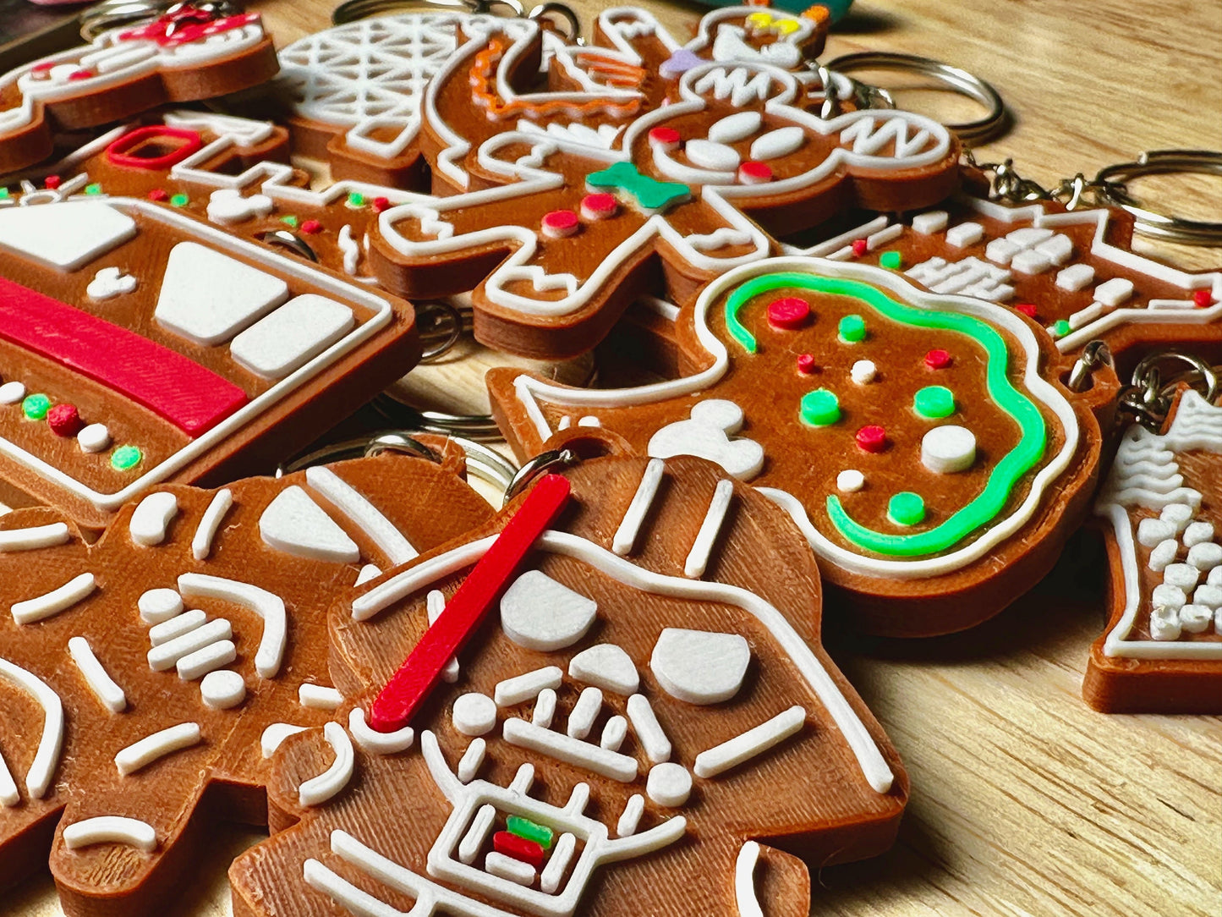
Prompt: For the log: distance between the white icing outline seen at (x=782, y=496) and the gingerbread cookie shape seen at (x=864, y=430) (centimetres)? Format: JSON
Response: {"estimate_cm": 1.2}

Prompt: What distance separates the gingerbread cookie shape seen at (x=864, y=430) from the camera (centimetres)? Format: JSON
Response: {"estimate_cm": 20.0}

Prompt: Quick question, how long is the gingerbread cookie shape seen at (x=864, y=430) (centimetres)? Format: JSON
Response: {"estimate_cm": 6.2}

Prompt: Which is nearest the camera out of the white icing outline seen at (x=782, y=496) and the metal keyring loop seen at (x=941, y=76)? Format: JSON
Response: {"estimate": "white icing outline"}

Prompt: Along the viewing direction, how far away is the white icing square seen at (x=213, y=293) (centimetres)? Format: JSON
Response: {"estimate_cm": 21.9}

